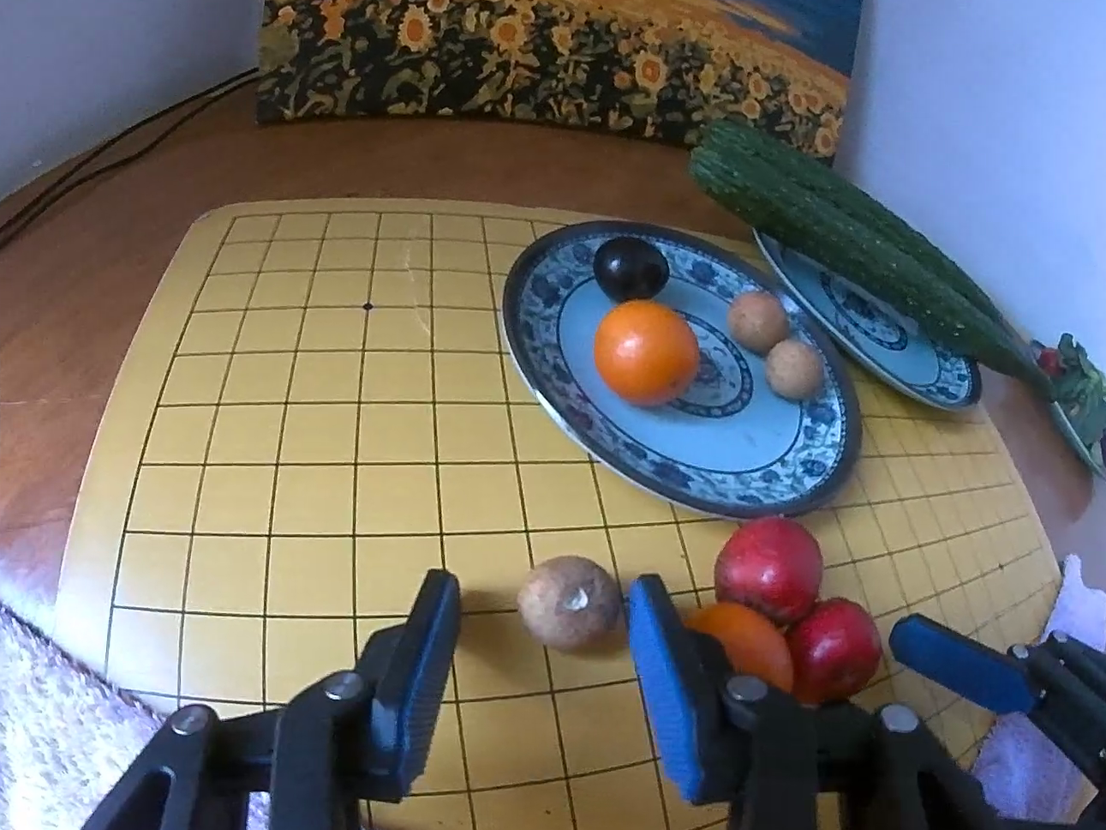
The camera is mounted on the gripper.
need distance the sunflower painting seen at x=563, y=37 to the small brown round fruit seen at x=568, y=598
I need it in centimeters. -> 36.1 cm
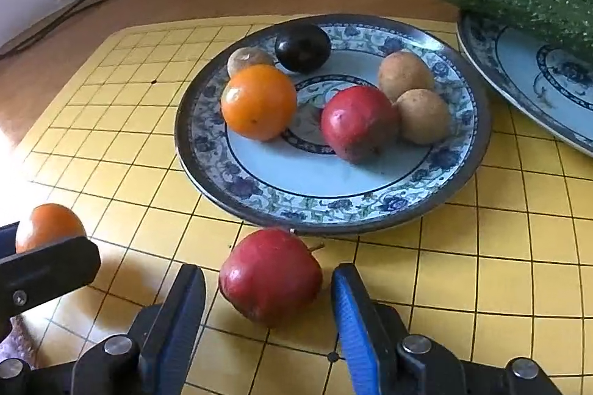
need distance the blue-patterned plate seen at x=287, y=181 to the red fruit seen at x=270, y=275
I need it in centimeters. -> 5.9 cm
